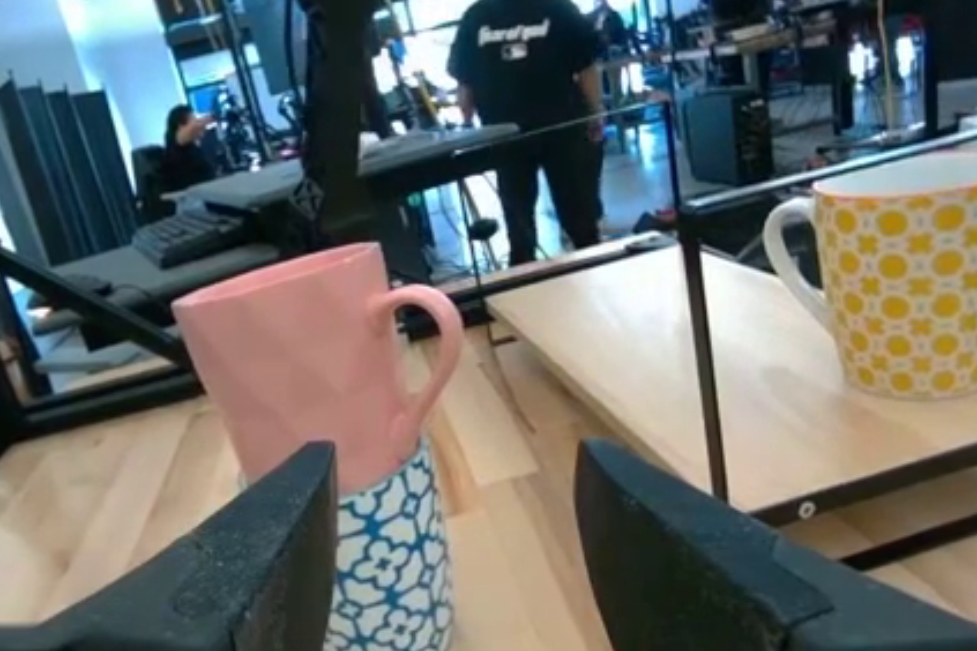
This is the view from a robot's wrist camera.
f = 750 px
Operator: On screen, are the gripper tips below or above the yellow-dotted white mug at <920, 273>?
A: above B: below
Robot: B
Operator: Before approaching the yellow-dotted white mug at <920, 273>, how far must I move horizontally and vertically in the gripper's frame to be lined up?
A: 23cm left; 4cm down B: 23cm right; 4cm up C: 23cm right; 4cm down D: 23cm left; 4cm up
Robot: C
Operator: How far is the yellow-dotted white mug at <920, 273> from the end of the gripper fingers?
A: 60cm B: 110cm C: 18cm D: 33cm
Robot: D
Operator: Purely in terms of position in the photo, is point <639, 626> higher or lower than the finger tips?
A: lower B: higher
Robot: A
